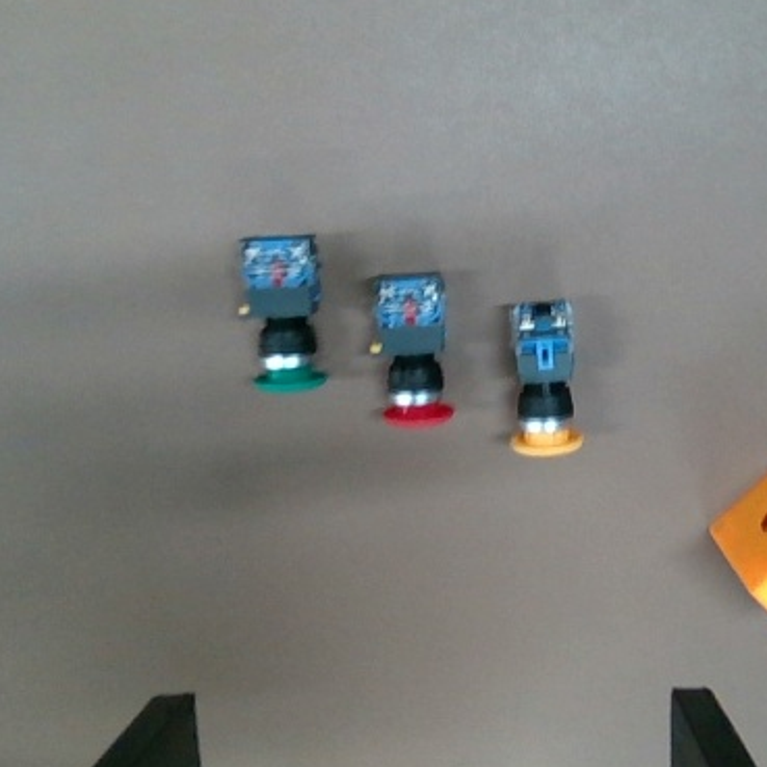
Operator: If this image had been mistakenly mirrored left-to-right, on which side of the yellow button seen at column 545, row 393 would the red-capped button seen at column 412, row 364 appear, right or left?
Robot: right
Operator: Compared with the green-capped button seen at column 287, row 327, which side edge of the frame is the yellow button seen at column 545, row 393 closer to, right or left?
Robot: right
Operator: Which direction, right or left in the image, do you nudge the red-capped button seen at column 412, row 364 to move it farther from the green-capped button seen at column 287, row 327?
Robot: right
